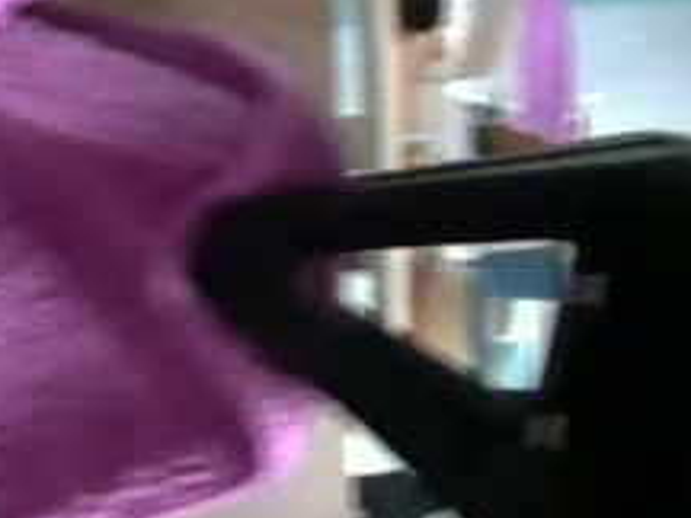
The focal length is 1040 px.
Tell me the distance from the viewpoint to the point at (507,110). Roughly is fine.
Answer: 71in or so.
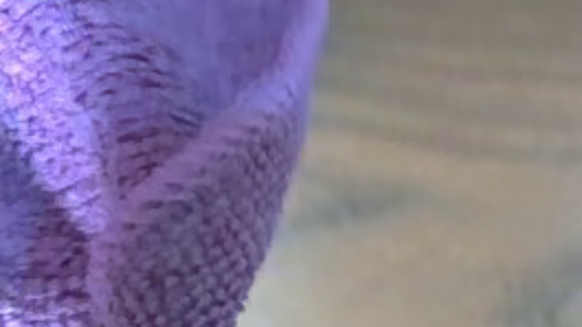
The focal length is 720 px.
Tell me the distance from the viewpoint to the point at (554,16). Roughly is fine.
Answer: 7in or so.
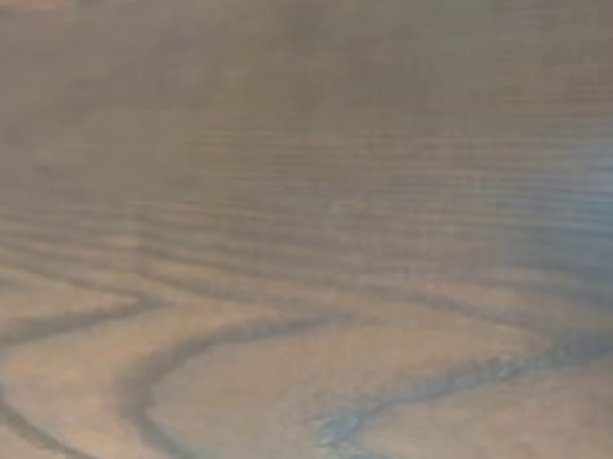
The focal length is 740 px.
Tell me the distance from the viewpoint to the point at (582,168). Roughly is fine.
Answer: 11in or so.
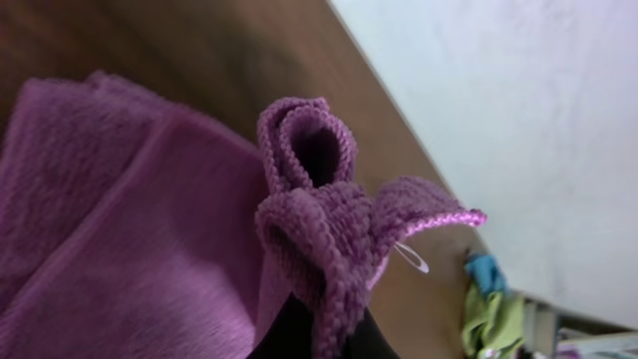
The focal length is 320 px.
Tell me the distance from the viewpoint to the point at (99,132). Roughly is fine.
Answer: 5in or so.
